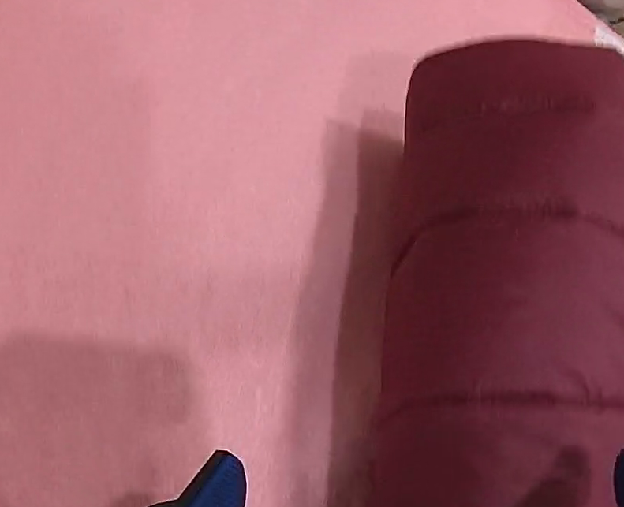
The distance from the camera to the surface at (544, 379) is 0.116 metres.
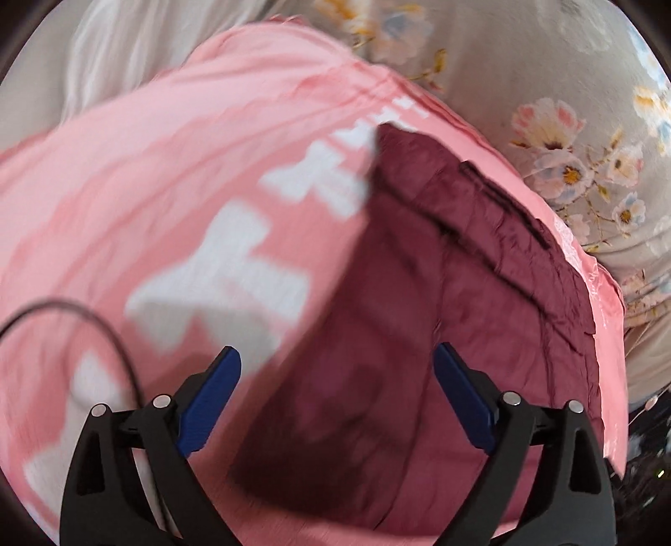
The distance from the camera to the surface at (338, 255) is 0.189 metres.
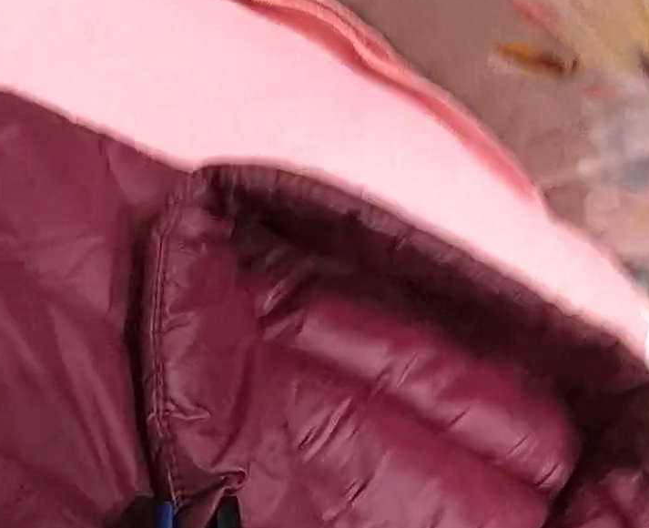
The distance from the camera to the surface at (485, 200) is 0.339 metres.
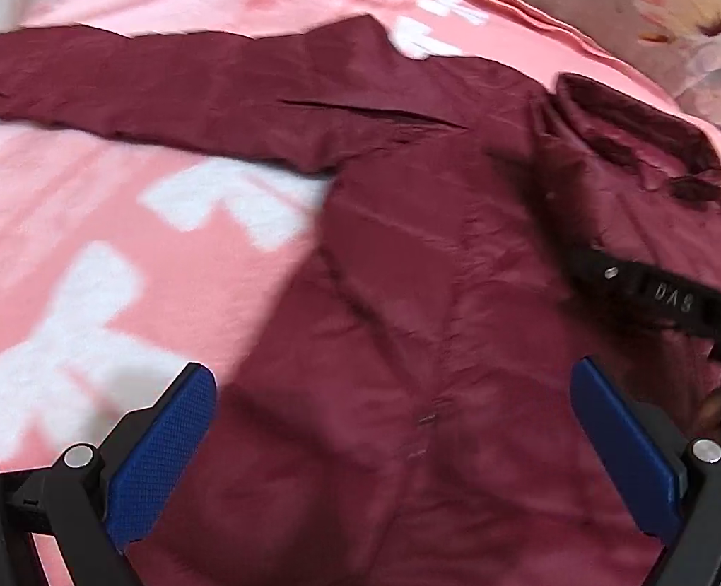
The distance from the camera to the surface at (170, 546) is 0.117 metres.
